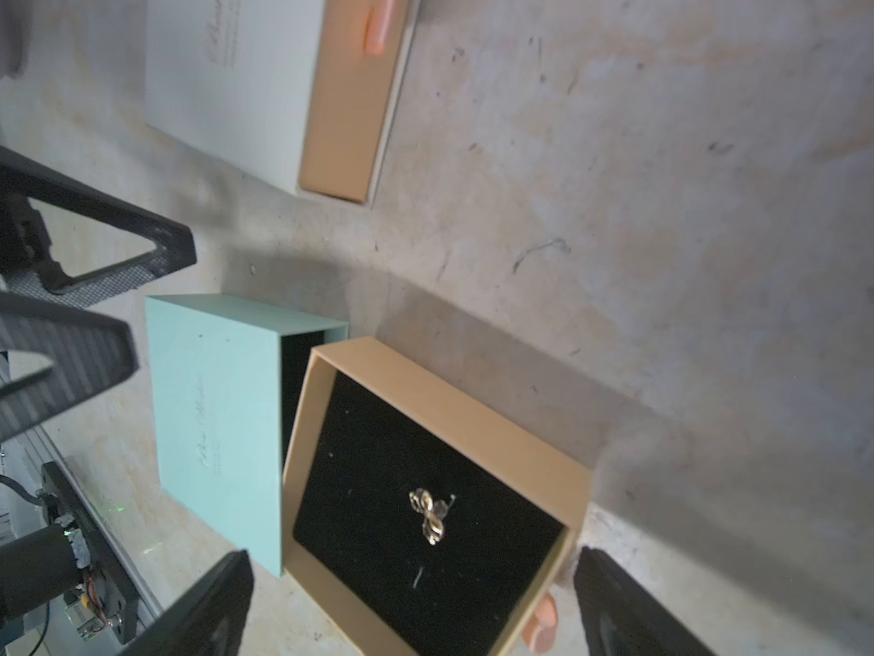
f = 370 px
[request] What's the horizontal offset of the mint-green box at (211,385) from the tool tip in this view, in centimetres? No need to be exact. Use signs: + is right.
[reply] -8
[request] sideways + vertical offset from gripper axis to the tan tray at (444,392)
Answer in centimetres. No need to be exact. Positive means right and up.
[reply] (1, 2)
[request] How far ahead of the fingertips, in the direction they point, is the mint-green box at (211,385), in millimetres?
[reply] 64
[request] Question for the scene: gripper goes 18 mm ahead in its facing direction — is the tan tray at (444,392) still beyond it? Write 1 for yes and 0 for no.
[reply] 1
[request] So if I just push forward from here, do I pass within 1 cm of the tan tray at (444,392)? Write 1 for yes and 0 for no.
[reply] 0
